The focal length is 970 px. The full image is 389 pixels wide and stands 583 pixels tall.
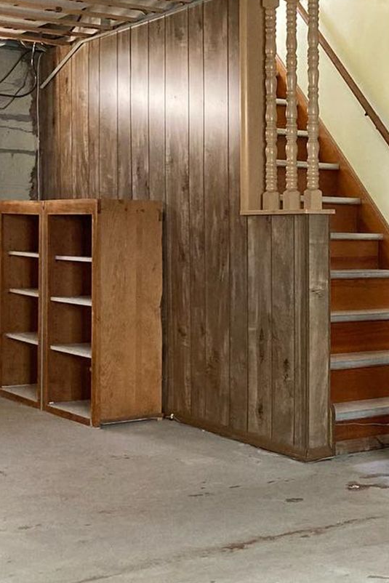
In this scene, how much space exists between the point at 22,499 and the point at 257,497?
96 centimetres

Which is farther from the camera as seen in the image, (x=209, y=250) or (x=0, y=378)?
(x=0, y=378)

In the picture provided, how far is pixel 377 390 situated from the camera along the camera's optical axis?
5031mm

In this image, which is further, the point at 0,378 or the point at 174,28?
the point at 0,378

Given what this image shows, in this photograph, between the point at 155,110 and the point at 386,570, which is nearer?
the point at 386,570

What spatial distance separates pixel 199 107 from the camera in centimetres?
524

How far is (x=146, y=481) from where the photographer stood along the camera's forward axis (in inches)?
167

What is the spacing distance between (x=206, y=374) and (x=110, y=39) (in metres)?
2.23

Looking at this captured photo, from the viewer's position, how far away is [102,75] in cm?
609

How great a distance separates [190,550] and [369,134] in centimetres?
342

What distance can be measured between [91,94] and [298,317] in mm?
2421

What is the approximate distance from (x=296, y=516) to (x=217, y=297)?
5.53 ft

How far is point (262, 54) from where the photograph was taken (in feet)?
16.0

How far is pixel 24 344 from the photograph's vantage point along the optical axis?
257 inches

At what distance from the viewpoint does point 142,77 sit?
5711 millimetres

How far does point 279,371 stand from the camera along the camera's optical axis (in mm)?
4754

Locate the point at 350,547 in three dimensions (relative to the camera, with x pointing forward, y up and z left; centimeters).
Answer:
(336, -88, -53)

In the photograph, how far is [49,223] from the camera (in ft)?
19.3

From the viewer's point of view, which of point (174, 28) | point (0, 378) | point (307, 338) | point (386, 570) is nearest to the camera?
point (386, 570)

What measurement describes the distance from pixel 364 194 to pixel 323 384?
64.5 inches

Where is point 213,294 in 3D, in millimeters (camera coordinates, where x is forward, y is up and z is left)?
(5200, -13, -102)

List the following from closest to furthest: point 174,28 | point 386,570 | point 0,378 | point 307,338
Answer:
point 386,570 < point 307,338 < point 174,28 < point 0,378

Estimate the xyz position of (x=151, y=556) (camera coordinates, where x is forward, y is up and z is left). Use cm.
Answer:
(327, -88, 14)
